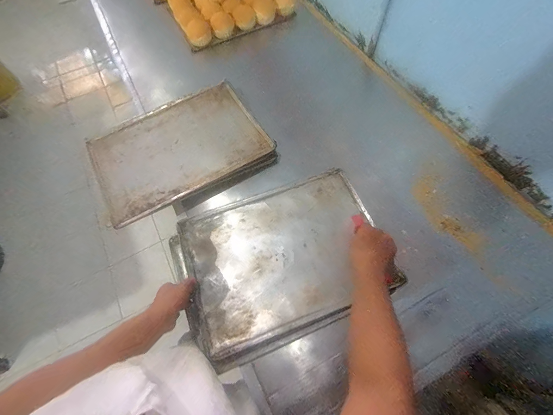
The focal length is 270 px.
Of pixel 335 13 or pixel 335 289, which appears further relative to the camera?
pixel 335 13

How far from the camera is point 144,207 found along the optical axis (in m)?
0.679

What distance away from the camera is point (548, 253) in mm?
618

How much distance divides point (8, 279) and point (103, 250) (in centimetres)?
50.3

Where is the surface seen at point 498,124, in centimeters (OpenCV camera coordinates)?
(57.6, -21.6, 69.9)

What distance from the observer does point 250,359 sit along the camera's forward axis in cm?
55.2

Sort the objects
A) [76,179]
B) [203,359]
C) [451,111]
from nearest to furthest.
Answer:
1. [203,359]
2. [451,111]
3. [76,179]

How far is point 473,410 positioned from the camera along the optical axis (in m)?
0.446

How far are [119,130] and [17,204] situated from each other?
1694mm

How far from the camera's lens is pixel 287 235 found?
25.85 inches

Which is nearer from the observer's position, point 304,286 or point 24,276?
point 304,286

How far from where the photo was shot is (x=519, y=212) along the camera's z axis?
0.682 m

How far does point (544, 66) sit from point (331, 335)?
747 millimetres

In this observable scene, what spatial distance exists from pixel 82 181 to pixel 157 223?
2.512 feet

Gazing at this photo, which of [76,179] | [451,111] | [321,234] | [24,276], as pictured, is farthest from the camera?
[76,179]

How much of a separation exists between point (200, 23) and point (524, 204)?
1.205 metres

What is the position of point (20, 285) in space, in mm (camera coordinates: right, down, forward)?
(-1526, 462, 1609)

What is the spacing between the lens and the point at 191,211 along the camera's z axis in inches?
28.59

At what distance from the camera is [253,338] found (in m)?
0.557

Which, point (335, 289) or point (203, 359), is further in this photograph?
point (335, 289)

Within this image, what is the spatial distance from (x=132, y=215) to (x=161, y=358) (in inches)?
14.96

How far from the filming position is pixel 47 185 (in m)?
1.992

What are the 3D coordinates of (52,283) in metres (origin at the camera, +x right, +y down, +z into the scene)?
(-1.371, 0.463, 1.654)
